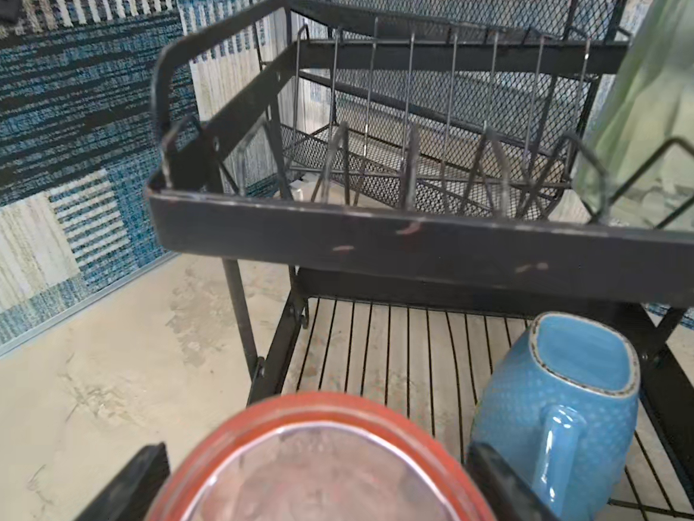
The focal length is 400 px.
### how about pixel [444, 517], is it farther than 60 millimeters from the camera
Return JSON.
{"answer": true}

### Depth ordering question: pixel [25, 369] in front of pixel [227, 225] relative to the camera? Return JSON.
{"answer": false}

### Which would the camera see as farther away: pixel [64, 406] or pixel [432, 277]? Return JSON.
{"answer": "pixel [64, 406]"}

